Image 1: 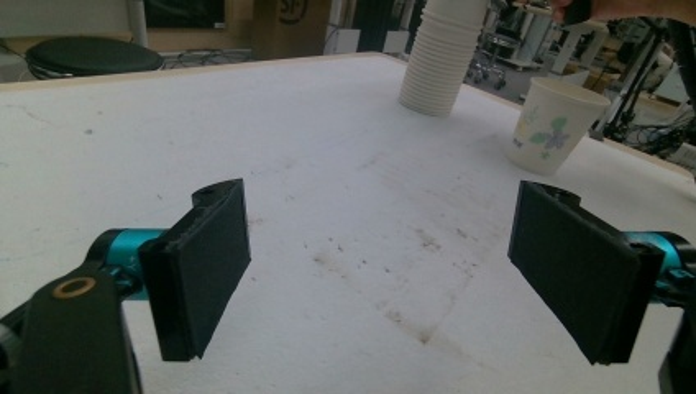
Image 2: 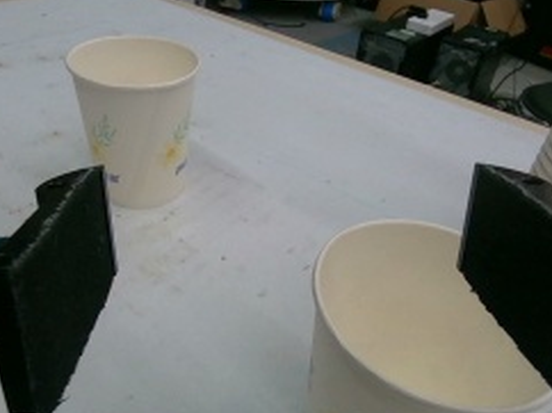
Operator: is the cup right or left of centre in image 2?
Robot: left
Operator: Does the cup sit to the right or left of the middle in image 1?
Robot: right
